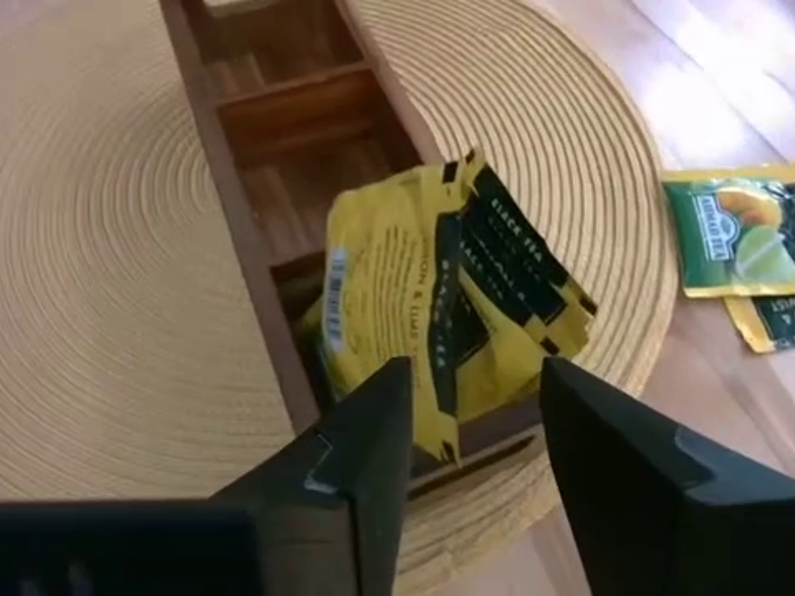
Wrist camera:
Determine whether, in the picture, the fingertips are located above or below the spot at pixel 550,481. In the picture, the fingertips are above the spot at pixel 550,481.
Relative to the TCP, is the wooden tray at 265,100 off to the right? no
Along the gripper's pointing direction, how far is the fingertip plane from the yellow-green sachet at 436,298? Looking down the gripper's axis, the fingertips are behind the yellow-green sachet at 436,298 by 0.018 meters.
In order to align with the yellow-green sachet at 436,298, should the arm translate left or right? In the photo, the yellow-green sachet at 436,298 is found to the left of the gripper.
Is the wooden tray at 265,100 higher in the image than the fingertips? Yes.
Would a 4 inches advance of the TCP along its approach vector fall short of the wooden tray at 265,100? yes
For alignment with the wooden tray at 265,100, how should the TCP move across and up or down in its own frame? The in-plane displacement from the gripper axis to the wooden tray at 265,100 amounts to 0.079 meters to the left and 0.054 meters up.
